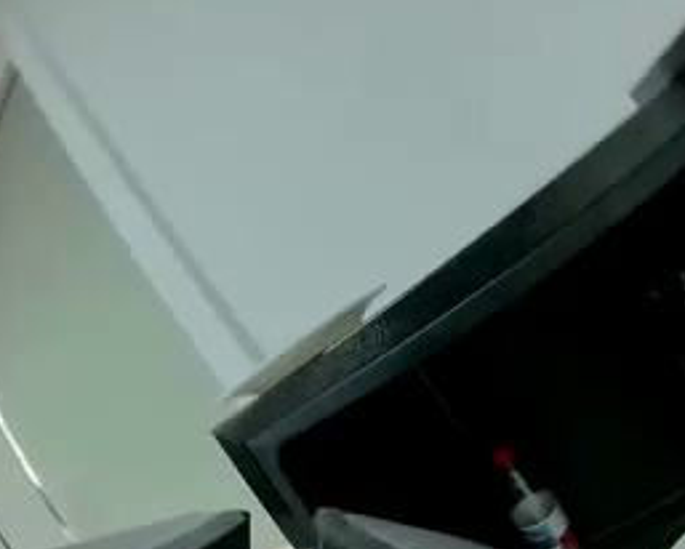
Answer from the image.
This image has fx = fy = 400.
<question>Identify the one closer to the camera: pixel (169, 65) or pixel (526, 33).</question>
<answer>Pixel (526, 33).</answer>
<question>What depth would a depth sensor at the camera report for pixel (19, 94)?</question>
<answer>Around 1.112 m.</answer>
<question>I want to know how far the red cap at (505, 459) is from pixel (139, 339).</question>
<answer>Around 0.906 m.</answer>
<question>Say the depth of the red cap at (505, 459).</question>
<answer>Around 0.446 m.</answer>
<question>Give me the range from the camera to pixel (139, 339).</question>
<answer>Around 0.973 m.</answer>
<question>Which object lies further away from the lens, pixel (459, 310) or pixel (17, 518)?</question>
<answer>Pixel (17, 518).</answer>
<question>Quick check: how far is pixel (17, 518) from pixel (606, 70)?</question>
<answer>Around 3.057 m.</answer>
